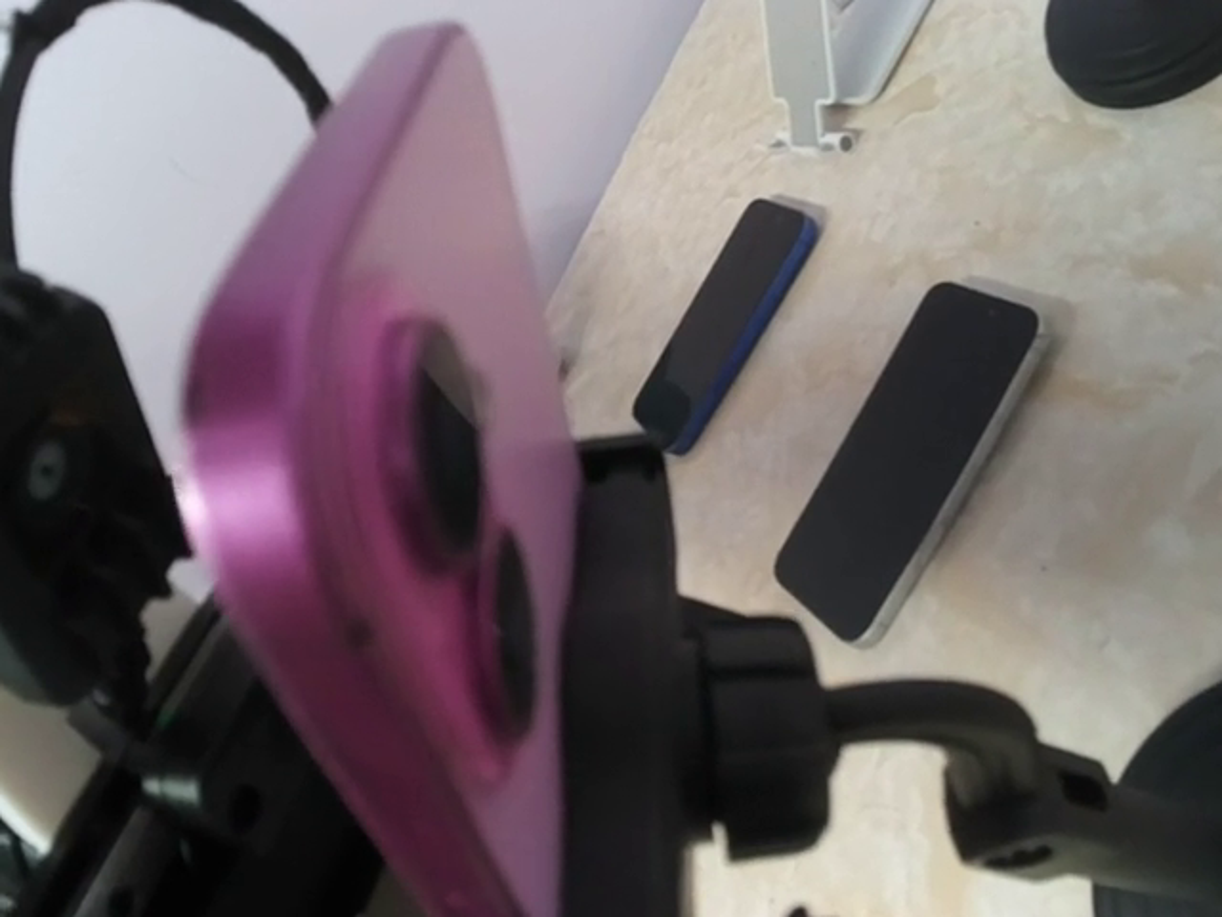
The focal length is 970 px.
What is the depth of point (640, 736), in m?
0.10
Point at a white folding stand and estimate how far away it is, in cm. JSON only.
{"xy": [816, 37], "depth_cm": 48.2}
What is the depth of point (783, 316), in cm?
49.3
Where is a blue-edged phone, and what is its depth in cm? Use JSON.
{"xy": [770, 247], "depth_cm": 51.1}
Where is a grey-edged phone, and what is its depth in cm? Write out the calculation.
Location: (892, 488)
Opposite edges: (819, 619), (999, 299)
Apparent size = √((999 - 819)² + (619 - 299)²) = 367 px
Actual size ≈ 14.3 cm
Depth = focal length · actual size / apparent size = 970 · 14.3 / 367 = 37.8 cm
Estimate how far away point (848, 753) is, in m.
0.35
